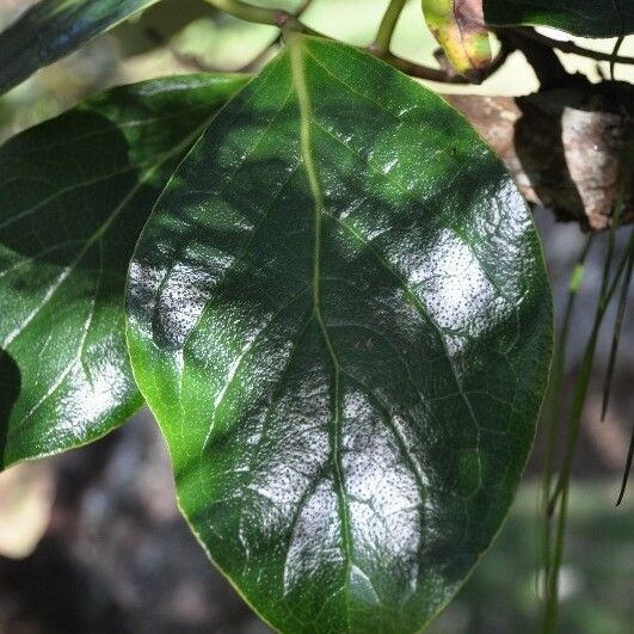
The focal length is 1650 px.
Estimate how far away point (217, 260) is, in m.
0.292
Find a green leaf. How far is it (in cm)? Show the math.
Pixel: (343, 344)
Opposite edges: (328, 43), (357, 631)
Size in pixels = sqrt((357 - 328)^2 + (631 - 43)^2) = 589 px
Actual size: about 10.2 cm
Depth = focal length * actual size / size in pixels = 1650 * 10.2 / 589 = 28.6 cm
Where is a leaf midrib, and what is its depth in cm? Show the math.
Pixel: (318, 300)
Opposite edges: (299, 42), (346, 620)
Size in pixels = sqrt((346 - 299)^2 + (620 - 42)^2) = 580 px
Actual size: about 10.7 cm
Depth = focal length * actual size / size in pixels = 1650 * 10.7 / 580 = 30.4 cm
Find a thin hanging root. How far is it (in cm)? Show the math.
Pixel: (616, 334)
Opposite edges: (602, 419), (632, 251)
Size in pixels = sqrt((632 - 602)^2 + (419 - 251)^2) = 171 px
Actual size: about 3.4 cm
Depth = focal length * actual size / size in pixels = 1650 * 3.4 / 171 = 32.8 cm
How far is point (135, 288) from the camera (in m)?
0.291
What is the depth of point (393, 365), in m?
0.282
